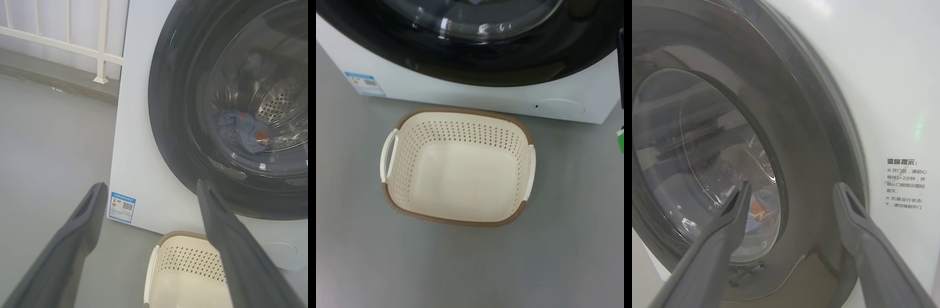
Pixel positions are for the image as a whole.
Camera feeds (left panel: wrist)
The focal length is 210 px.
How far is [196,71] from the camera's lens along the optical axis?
1.057 feet

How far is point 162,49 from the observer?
0.291 meters

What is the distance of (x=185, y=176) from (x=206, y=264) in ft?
0.804

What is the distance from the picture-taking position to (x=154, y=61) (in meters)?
0.305

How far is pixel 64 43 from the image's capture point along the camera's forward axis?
3.324 ft

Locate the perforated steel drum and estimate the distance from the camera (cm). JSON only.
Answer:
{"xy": [291, 99], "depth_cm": 38.2}

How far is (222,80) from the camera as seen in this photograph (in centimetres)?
36.5

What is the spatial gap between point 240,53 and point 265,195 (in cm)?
25.7

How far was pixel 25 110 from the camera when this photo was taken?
0.964m

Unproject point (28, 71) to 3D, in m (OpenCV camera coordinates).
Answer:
(-0.668, -0.440, 1.083)

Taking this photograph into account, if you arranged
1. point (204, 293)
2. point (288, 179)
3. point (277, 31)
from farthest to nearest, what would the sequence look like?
point (204, 293) → point (288, 179) → point (277, 31)

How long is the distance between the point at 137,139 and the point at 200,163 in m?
0.132

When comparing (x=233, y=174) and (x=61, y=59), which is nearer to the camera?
(x=233, y=174)

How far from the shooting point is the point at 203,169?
0.396 metres

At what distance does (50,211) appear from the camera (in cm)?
58.5

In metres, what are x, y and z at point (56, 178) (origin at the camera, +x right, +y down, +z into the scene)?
(-0.324, 0.081, 0.688)

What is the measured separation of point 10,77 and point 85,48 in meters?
0.512

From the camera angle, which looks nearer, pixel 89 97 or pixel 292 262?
pixel 292 262
